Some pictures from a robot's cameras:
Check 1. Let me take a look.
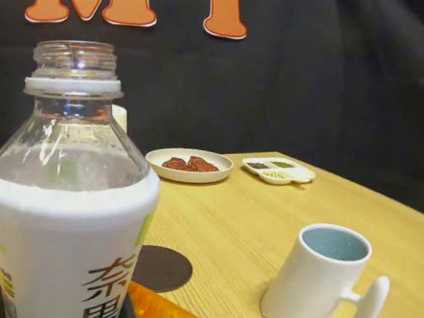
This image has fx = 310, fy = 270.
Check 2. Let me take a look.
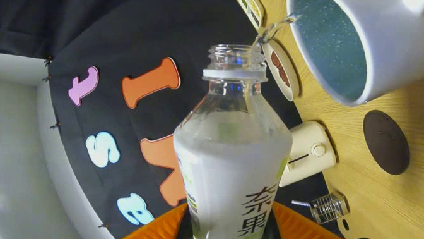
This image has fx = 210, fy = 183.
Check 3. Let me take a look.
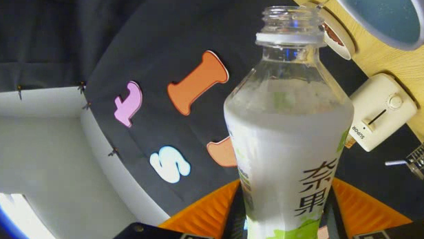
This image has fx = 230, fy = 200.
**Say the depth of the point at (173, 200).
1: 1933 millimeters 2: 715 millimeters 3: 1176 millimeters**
3

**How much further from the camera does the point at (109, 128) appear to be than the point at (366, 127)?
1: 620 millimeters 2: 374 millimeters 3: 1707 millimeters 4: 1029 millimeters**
4

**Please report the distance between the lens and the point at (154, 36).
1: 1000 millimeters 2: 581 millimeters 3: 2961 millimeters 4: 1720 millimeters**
1

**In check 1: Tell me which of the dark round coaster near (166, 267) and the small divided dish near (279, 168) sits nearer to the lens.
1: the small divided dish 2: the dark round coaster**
2

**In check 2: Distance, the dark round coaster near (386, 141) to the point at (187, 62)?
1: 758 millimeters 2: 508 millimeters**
1

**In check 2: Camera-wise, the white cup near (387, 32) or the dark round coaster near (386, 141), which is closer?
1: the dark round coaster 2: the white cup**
2

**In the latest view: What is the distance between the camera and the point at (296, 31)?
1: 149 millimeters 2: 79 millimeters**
2

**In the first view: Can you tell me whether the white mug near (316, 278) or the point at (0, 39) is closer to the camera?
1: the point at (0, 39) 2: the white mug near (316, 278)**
2

